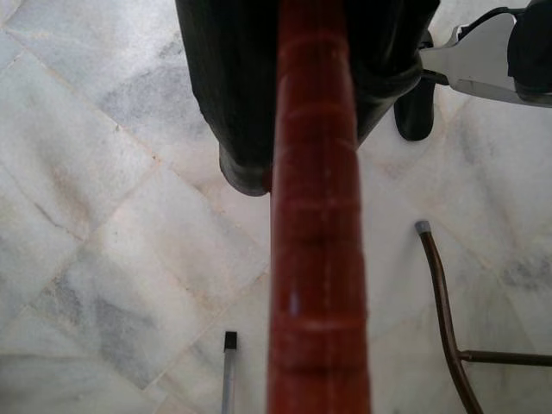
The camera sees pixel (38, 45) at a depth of 54.2 centimeters.
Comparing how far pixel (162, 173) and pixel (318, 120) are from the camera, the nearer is pixel (318, 120).
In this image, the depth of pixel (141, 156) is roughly 58.0 centimeters.
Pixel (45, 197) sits 57.6 centimeters from the camera.
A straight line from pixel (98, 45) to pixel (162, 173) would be 22.7 centimeters long.
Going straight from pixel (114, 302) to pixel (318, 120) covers 65.6 centimeters.
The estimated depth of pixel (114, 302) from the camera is 61.2 centimeters.
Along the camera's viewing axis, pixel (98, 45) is 55.0 centimeters out.
